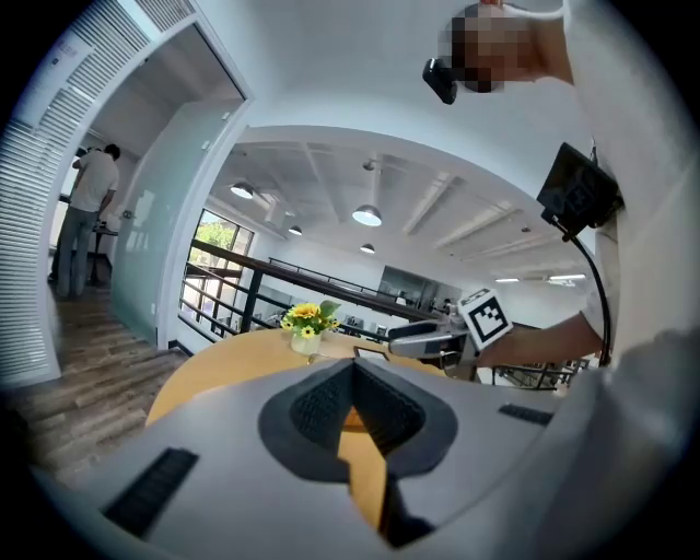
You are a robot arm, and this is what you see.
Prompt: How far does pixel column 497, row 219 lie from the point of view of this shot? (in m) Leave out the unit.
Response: 2.93

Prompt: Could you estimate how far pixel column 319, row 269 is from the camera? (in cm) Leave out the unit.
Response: 597

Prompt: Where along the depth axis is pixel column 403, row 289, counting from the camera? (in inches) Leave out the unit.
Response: 234

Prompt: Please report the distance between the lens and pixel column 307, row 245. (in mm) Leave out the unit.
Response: 5987

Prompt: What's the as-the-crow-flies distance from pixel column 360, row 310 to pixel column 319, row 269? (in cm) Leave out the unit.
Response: 207

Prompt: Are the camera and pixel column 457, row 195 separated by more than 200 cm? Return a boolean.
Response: True

